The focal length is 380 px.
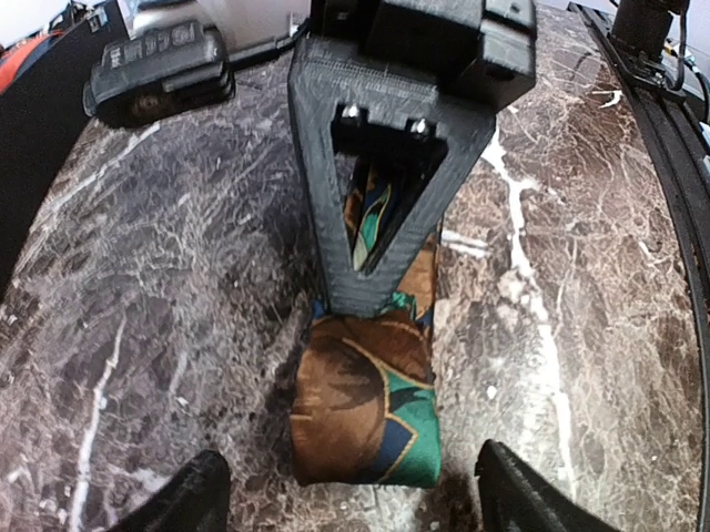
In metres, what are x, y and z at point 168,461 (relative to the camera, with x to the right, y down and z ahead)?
(-0.060, 0.066, 0.107)

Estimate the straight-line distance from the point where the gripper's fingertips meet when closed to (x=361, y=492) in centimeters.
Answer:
1.7

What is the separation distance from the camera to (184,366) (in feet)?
0.421

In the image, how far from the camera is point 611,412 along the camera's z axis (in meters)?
0.106

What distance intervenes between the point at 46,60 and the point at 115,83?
182 mm

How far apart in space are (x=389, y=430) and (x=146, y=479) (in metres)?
0.090

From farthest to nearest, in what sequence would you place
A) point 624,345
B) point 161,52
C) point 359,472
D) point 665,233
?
1. point 665,233
2. point 624,345
3. point 161,52
4. point 359,472

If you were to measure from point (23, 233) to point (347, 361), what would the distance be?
0.710 feet

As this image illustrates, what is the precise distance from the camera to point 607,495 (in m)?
0.090

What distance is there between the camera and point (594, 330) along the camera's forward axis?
126 millimetres

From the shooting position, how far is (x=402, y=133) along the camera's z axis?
0.358 feet

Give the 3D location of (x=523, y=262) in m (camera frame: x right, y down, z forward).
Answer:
(0.074, -0.002, 0.147)

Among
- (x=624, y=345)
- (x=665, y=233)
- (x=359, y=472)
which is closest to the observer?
(x=359, y=472)

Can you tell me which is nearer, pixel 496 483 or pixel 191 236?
pixel 496 483

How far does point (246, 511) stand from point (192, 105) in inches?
5.50

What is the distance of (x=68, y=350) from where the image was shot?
0.132 m

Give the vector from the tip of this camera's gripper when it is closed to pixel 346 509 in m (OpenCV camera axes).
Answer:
(-0.002, 0.018, 0.006)

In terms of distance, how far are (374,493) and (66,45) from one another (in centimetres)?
34.4

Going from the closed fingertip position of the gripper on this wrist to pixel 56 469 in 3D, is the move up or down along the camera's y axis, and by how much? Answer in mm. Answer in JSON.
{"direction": "down", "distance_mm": 24}

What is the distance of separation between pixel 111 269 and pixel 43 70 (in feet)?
0.564

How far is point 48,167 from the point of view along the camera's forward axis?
0.199m

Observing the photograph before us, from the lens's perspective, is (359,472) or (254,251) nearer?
(359,472)

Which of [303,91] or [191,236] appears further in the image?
[191,236]

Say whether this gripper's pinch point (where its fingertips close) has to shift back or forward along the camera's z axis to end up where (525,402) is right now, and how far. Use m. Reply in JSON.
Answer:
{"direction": "forward", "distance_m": 0.021}

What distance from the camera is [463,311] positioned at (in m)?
0.136

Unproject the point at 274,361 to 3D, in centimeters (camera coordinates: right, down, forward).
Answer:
(-2.5, 3.3, 12.8)

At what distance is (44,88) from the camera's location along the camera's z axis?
0.186m
